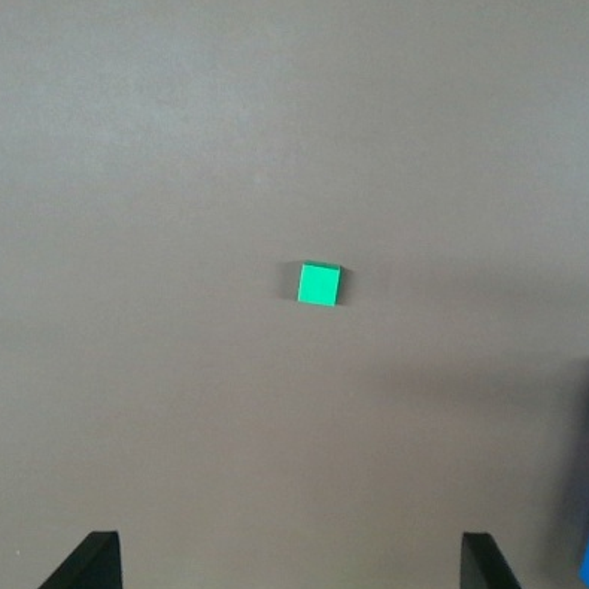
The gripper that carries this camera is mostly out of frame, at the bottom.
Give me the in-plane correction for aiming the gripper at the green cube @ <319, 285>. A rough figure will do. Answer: right 0 centimeters / up 9 centimeters
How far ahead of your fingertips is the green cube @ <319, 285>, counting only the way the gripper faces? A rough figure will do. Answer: about 37 centimeters
